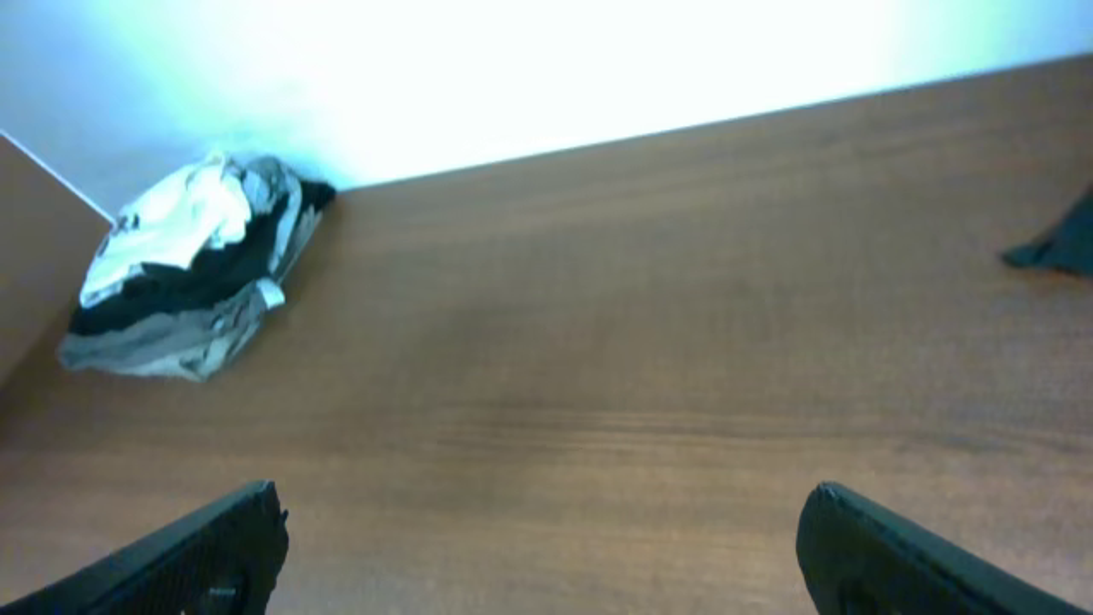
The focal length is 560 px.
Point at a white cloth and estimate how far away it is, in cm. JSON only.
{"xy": [188, 216], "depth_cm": 74.8}
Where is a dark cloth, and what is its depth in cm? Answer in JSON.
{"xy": [1061, 250], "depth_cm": 42.4}
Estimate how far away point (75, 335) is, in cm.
70.0
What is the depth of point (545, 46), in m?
0.620
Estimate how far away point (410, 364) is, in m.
0.577
